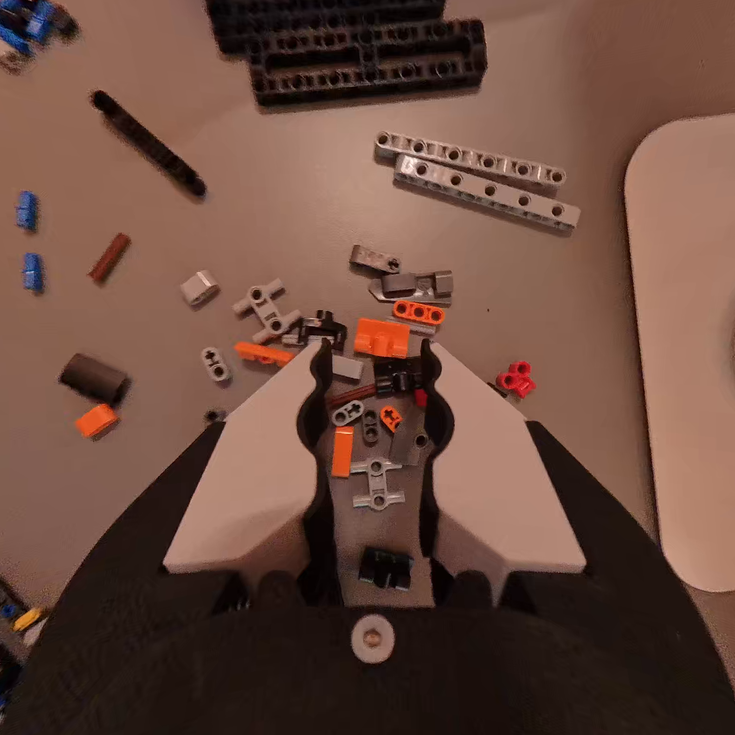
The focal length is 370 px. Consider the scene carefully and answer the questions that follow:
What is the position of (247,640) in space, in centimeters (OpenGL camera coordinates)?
(-1.6, -3.6, -4.8)

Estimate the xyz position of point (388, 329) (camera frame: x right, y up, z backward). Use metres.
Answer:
(0.010, 0.017, -0.172)

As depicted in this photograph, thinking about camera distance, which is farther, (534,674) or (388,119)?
(388,119)

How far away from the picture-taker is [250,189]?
0.575 feet

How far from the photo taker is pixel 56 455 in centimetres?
17.4

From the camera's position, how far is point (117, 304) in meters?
0.174

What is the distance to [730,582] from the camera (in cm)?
17.6

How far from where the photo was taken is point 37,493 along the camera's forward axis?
17.4cm

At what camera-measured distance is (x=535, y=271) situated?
177mm

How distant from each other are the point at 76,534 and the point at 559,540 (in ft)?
0.677

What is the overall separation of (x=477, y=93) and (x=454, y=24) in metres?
0.028

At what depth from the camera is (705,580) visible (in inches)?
6.91

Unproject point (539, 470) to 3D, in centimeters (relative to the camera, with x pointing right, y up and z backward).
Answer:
(3.7, -2.2, -7.8)

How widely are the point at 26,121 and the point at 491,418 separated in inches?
9.11

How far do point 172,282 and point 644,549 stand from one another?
0.625 feet

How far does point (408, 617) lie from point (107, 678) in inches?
1.57

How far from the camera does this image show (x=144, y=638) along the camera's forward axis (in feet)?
0.171

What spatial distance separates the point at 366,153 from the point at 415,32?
0.178 ft

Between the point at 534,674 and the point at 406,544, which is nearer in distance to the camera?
the point at 534,674

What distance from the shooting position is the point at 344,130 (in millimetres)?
176
